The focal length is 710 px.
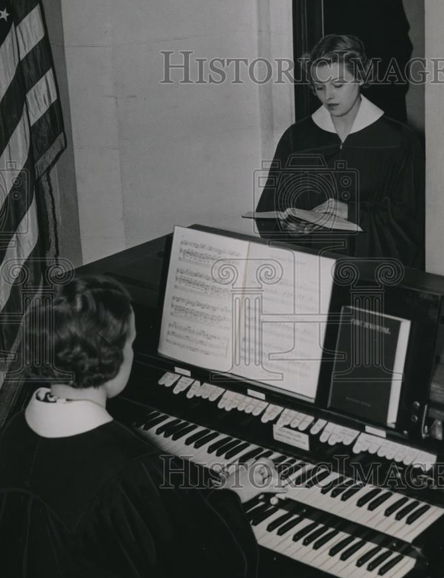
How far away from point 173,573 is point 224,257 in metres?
1.12

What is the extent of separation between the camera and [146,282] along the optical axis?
2.67 meters

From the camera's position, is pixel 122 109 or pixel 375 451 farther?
pixel 122 109

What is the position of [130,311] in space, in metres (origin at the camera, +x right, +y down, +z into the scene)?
(-0.33, 0.08, 2.52)

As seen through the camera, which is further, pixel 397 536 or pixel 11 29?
pixel 11 29

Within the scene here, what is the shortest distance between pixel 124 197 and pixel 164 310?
0.48 m

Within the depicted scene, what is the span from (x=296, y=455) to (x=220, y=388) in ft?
1.16

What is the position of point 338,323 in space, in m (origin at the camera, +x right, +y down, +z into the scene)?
(0.38, 0.11, 2.29)

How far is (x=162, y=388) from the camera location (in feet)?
8.57

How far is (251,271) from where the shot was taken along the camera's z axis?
7.94 ft

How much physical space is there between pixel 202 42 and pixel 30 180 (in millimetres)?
821

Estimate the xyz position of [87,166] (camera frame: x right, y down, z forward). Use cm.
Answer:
(-51, -46, 269)

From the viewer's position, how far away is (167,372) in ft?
8.59

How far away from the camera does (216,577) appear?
2541mm

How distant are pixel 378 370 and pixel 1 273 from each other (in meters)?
1.40

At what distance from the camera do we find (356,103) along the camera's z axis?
246 cm

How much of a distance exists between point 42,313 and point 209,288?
24.0 inches

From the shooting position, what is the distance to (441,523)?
2185mm

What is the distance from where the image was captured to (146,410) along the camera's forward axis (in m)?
2.63

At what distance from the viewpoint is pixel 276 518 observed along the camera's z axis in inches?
92.9
